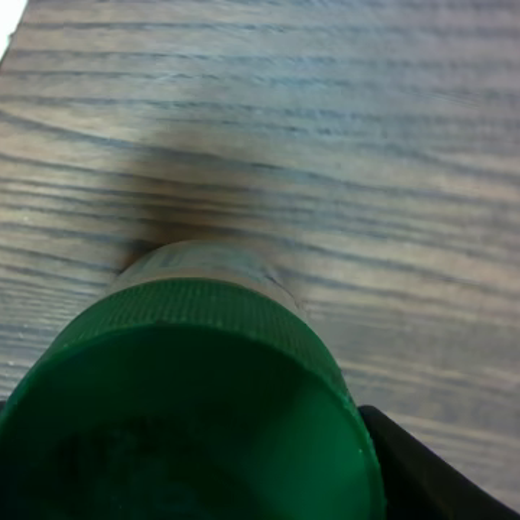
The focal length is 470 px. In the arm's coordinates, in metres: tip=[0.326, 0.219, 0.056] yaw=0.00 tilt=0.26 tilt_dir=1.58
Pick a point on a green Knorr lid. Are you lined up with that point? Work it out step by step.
Green Knorr lid: at (178, 418)
Spot straight below the gripper: (199, 329)
Offset right in the image ≈ -0.002 m
Offset up in the image ≈ 0.020 m, after correcting for the viewing angle (in raw pixels, the point is below the landing spot)
Image right, in the arm's axes = (cos(yaw), sin(yaw)) = (cos(0.00), sin(0.00)) = (1.000, 0.000)
Image up, in the arm's axes = (-sin(yaw), cos(yaw)) = (0.000, 1.000)
Move = offset right * image right + offset up * image up = -0.002 * (1.000, 0.000) + 0.020 * (0.000, 1.000) = (-0.002, 0.020) m
Goal = tip + move = (0.326, 0.219) + (-0.002, 0.020) = (0.324, 0.239) m
Distance to move = sqrt((-0.002)^2 + 0.020^2) = 0.02010 m
Lined up (within 0.02 m)? 0.02010 >= 0.02, so no
